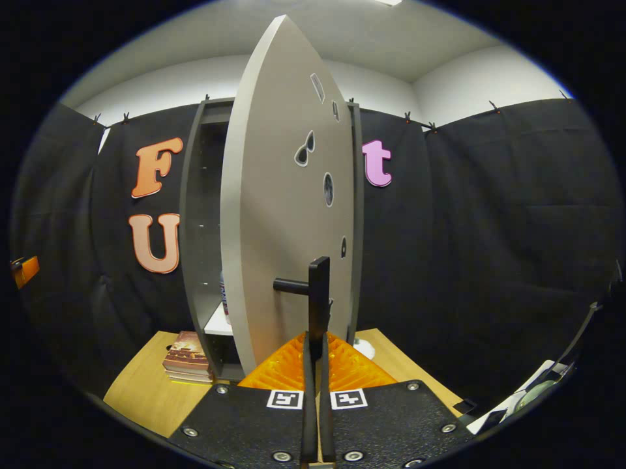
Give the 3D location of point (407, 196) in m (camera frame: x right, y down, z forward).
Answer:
(0.150, -0.069, 0.299)

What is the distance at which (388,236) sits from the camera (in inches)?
11.62

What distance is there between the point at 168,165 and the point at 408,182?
375mm

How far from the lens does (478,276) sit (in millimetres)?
230

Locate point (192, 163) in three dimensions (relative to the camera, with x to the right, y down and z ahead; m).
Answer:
(-0.086, -0.058, 0.122)

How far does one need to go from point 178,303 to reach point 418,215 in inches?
16.47

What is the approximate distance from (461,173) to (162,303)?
544mm

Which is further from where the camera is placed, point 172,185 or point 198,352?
point 172,185

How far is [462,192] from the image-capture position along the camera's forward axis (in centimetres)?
26.2

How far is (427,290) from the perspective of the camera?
0.31 metres

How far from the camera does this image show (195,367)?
13.1 cm

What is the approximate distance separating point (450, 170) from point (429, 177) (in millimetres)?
42

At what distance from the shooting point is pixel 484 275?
0.22 m

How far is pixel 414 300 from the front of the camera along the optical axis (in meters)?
0.31

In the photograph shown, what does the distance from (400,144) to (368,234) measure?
18.3 centimetres

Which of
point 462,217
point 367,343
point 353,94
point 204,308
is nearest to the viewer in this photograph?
point 204,308

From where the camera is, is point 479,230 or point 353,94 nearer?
point 479,230

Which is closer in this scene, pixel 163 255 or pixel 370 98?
pixel 163 255

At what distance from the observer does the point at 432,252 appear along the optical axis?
31.0 cm

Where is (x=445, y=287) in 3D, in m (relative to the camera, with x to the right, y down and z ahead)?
(0.220, 0.099, 0.284)

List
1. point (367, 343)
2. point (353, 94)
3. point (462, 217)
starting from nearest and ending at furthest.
point (367, 343) → point (462, 217) → point (353, 94)

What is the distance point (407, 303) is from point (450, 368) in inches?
7.08

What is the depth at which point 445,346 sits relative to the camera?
0.26 meters
